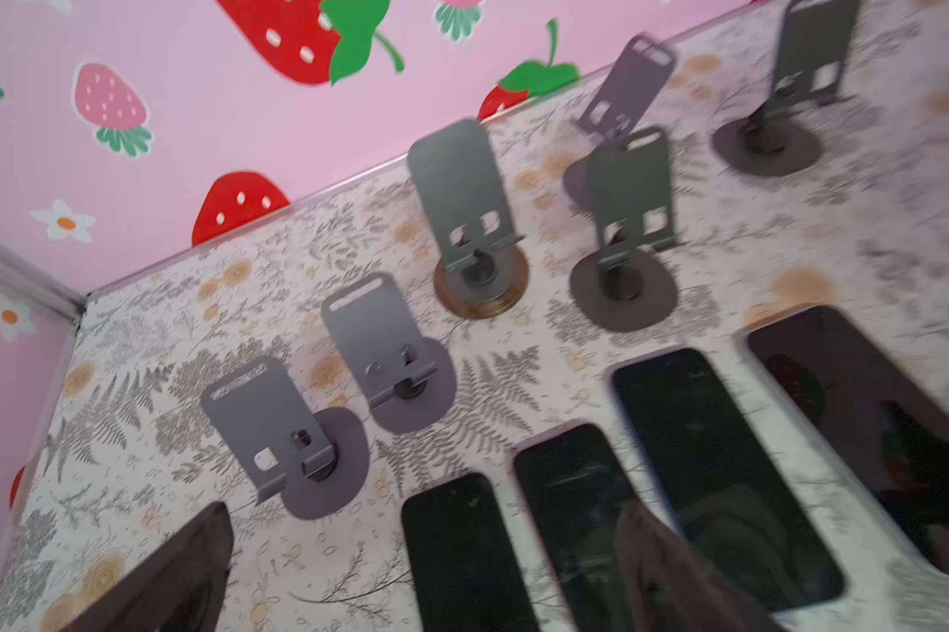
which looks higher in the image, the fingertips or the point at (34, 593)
the fingertips
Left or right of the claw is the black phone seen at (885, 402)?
right
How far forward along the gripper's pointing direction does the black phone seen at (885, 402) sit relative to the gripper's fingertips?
128mm
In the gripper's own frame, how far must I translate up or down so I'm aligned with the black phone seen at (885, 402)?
76mm down
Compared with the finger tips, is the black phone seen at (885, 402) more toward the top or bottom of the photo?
top
